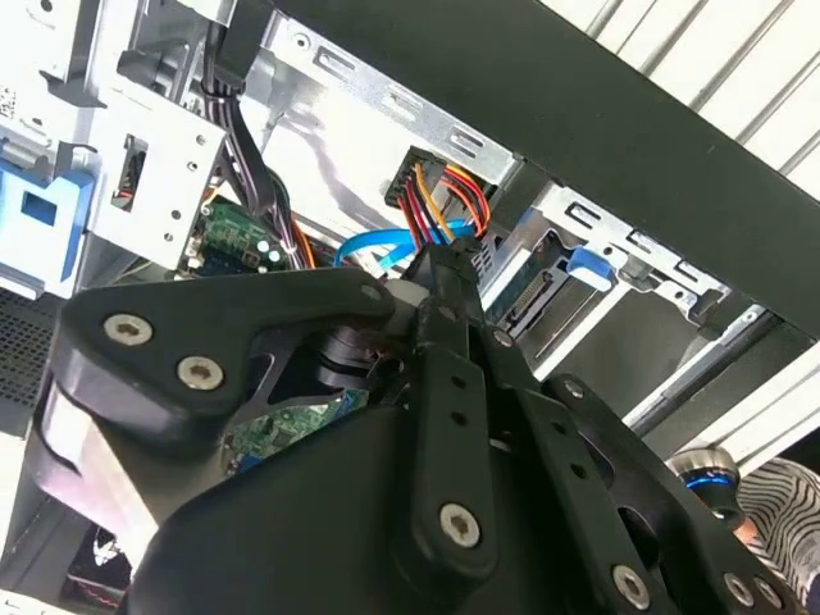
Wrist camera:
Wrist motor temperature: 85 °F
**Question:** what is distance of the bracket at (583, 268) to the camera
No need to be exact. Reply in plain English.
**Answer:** Roughly 7 inches from the viewpoint.

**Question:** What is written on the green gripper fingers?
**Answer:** The gripper fingers are black, not green, and no writing is visible on them.

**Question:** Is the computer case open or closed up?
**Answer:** The computer case is open, with its wires and circuit boards showing.

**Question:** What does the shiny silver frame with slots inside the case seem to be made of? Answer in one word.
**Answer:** Metal

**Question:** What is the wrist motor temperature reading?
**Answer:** The wrist motor temperature reads 85 °F.

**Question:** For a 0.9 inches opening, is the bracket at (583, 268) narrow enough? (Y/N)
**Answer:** Y

